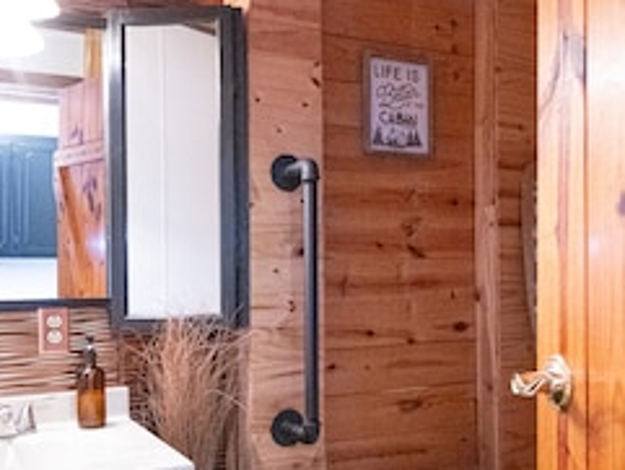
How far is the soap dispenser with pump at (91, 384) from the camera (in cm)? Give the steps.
Opposite edges: (89, 339), (92, 429)
Real size ≈ 22.2 cm
Size in the image = √((92 − 89)² + (429 − 339)²) = 90 px
Focal length ≈ 680 px
Distance = focal length × real size ÷ size in the image = 680 × 22.2 ÷ 90 = 167.7 cm
